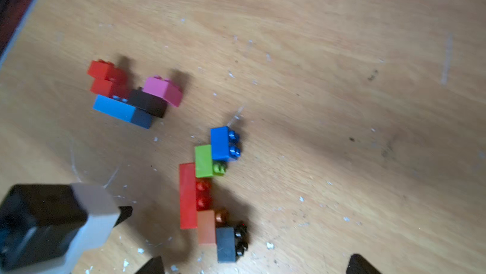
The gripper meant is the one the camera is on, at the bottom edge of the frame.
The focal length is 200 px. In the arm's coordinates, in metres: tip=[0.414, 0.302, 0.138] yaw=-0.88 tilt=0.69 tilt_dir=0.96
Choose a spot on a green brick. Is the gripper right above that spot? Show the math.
Green brick: pixel (203, 159)
Where the gripper would land: (275, 227)
Error right in the picture ≈ -0.072 m
Error up in the picture ≈ 0.066 m
Picture right, in the arm's axes = (cos(yaw), sin(yaw)) = (cos(-0.88), sin(-0.88)) = (0.637, -0.771)
Picture up, in the arm's axes = (-sin(yaw), cos(yaw)) = (0.771, 0.637)
Move = error right · picture right + error up · picture up = -0.072 · (0.637, -0.771) + 0.066 · (0.771, 0.637) = (0.005, 0.098) m
Target = tip + move = (0.414, 0.302) + (0.005, 0.098) = (0.419, 0.400) m
Distance to move = √(0.005² + 0.098²) = 0.098 m
Lined up (within 0.02 m)? 0.098 ≥ 0.02, so no
